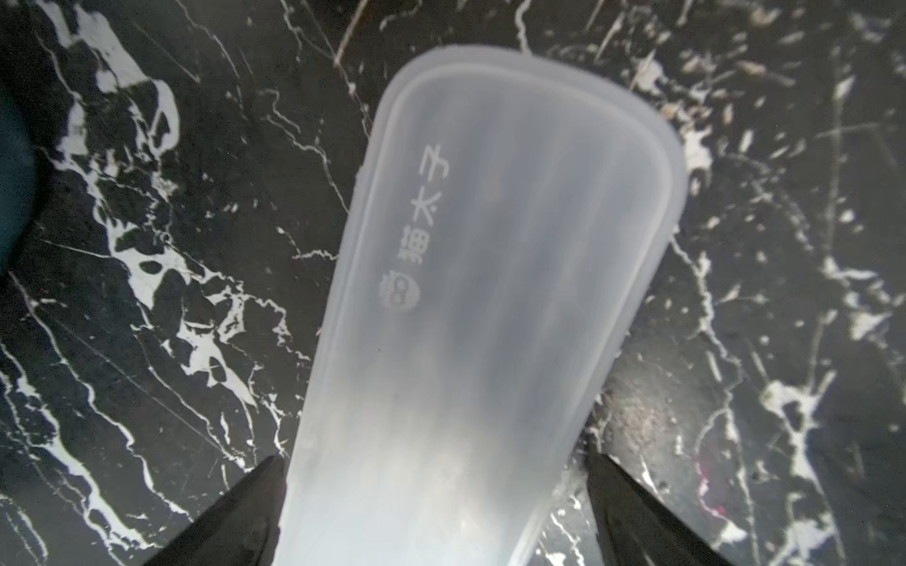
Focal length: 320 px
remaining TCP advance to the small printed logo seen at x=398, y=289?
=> ~1.1 inches
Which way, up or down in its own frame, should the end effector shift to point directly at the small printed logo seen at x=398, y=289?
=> up
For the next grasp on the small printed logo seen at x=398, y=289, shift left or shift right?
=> left
